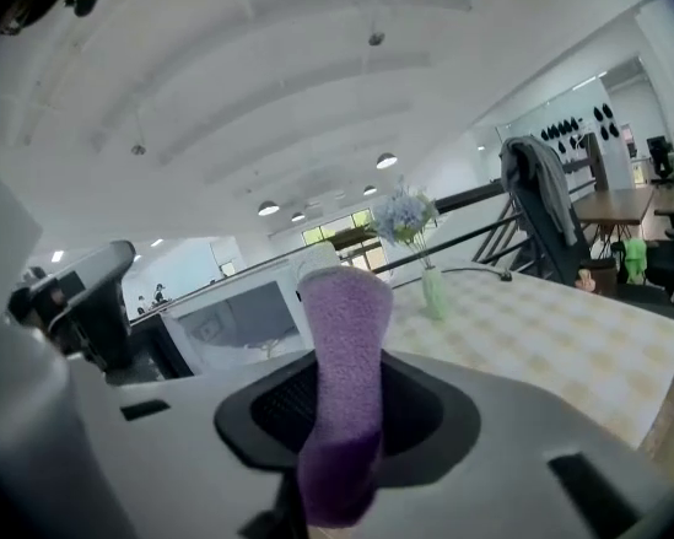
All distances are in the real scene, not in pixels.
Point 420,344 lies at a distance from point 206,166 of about 5.10 m.
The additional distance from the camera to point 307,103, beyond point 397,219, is 2.48 m.
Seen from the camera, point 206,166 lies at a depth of 3.43 m.
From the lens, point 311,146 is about 4.27 m away.
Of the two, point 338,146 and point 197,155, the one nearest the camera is point 197,155.
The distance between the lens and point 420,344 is 0.34 m.
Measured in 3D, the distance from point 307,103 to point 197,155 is 2.50 m.
